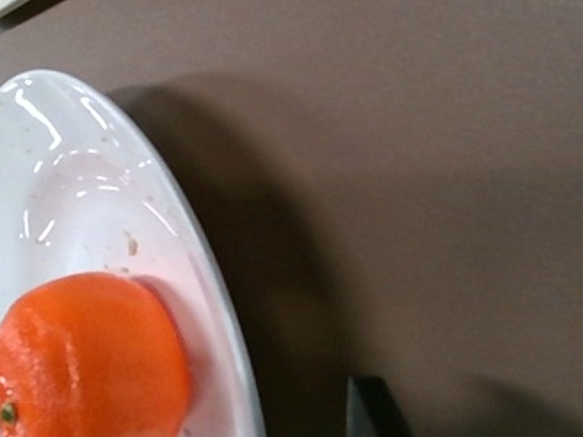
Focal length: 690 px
Measuring x from the photo's centre, increasing to the left, is the orange @ column 87, row 368's horizontal error positive or negative?
Answer:
Positive.
For the part of the white plate @ column 68, row 187 to be kept by the crop, which half of the frame should be trimmed off, left or right?
Answer:
Right.
